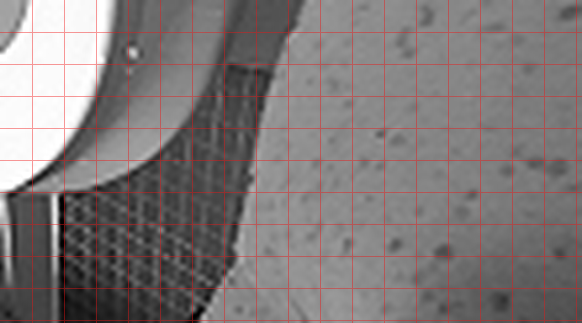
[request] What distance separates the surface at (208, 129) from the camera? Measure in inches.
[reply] 31.9
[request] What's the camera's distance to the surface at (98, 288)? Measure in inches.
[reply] 43.4
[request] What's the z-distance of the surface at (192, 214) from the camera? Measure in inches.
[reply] 34.5
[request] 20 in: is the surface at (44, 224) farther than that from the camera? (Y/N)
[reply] Y
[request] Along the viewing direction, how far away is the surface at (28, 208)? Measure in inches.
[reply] 42.7
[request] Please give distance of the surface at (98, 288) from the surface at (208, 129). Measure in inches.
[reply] 21.7
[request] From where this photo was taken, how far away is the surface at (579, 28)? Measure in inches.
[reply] 2.5
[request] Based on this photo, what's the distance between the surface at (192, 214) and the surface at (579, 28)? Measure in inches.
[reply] 33.5
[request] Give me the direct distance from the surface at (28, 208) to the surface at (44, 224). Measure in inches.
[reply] 2.5
